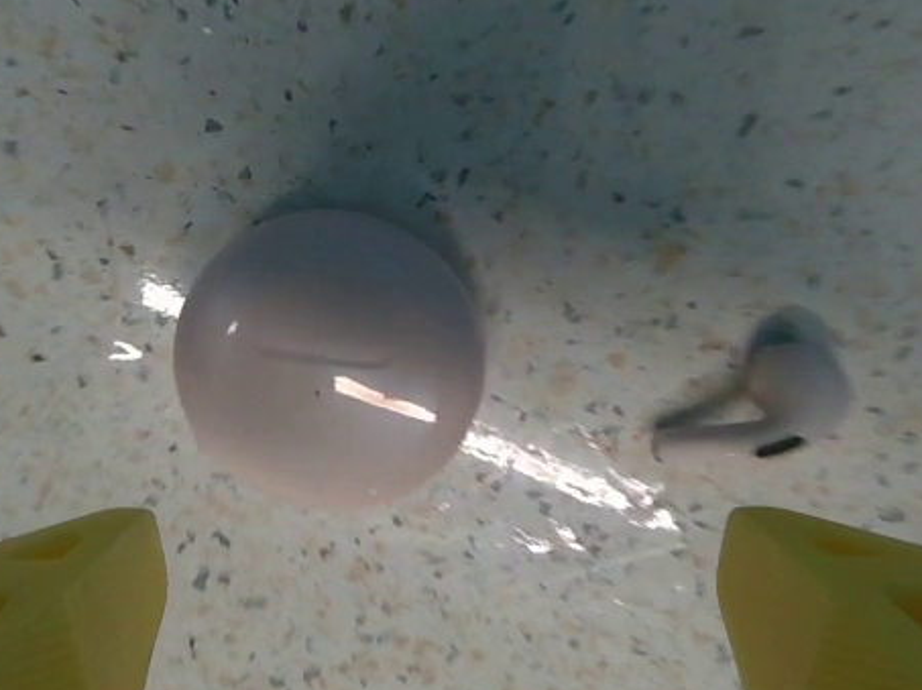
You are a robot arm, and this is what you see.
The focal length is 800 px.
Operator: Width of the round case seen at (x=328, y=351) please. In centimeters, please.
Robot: 4.9
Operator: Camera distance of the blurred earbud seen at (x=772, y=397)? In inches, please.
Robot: 5.1
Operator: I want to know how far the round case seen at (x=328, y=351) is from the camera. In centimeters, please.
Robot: 12.0
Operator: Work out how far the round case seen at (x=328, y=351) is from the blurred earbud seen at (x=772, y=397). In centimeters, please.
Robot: 7.3
